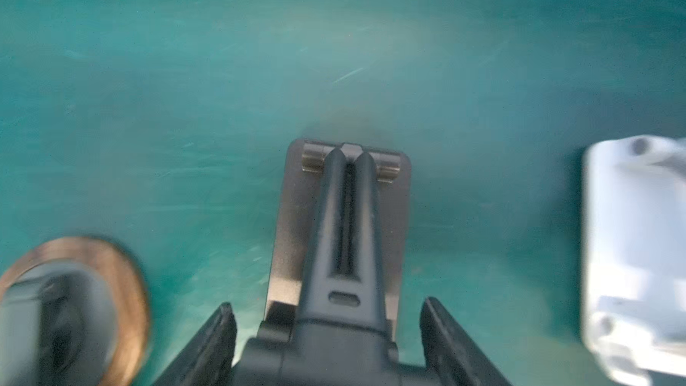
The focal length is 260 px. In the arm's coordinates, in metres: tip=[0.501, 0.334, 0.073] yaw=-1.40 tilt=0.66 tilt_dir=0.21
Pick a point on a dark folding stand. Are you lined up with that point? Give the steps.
Dark folding stand: pixel (318, 364)
Going straight down, the gripper lands at: (320, 324)
Offset right in the picture: about 0.000 m
Offset up in the picture: about 0.002 m
Picture right, in the arm's axes = (cos(yaw), sin(yaw)) = (cos(-1.40), sin(-1.40)) = (0.170, -0.985)
Picture up, in the arm's axes = (-sin(yaw), cos(yaw)) = (0.985, 0.170)
Move = offset right * picture right + offset up * picture up = 0.000 * (0.170, -0.985) + 0.002 * (0.985, 0.170) = (0.002, 0.000) m
Target = tip + move = (0.501, 0.334) + (0.002, 0.000) = (0.503, 0.334) m
Length of the move = sqrt(0.002^2 + 0.000^2) = 0.002 m
Lined up (within 0.02 m)? 0.002 < 0.02, so yes
